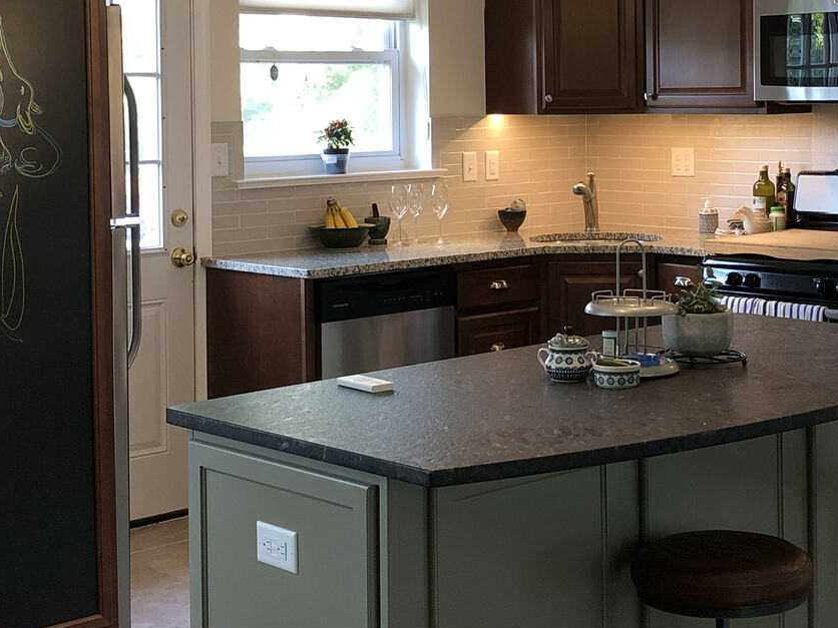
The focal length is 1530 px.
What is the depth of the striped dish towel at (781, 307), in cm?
537.1
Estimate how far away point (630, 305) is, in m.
3.400
